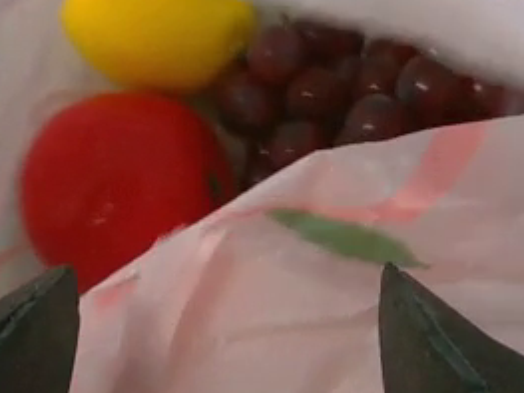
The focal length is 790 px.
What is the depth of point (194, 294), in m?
0.180
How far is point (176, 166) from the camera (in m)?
0.255
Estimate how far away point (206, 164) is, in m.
0.262
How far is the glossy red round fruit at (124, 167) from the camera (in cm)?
26.0
